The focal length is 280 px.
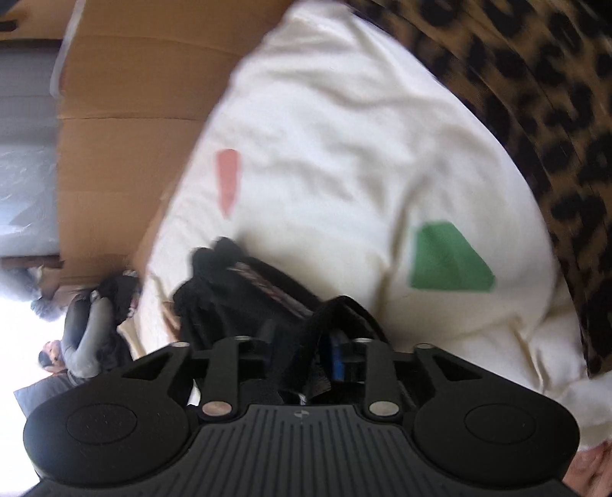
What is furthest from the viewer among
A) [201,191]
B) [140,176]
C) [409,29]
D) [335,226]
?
[140,176]

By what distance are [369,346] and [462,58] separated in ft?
0.360

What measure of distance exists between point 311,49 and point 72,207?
20.10 inches

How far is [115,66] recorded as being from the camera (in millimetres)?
197

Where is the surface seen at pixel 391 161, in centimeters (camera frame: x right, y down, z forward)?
(5.4, -6.0, 16.0)

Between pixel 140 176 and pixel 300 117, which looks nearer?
pixel 300 117

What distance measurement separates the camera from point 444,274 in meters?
0.143

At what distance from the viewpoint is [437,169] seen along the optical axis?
0.139 meters

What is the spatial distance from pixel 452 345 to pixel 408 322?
0.104 ft

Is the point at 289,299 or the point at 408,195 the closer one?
the point at 408,195

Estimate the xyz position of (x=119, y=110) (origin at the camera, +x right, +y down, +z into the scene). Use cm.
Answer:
(-22.8, -18.6, 26.1)

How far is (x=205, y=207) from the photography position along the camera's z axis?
338 mm

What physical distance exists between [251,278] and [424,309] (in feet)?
0.437

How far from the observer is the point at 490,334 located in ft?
0.396

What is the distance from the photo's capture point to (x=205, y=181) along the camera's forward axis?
0.334m

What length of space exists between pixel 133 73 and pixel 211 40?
3.71 inches

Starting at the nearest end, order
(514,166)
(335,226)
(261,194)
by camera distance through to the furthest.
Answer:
(514,166) < (335,226) < (261,194)

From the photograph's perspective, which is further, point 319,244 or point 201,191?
point 201,191

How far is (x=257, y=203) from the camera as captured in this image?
0.853 ft

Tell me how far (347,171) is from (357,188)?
0.015 metres

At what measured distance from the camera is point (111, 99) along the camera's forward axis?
23.6 cm

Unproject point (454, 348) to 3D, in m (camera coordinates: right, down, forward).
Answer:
(0.084, 0.050, 0.136)

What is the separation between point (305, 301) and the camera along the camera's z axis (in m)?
0.204
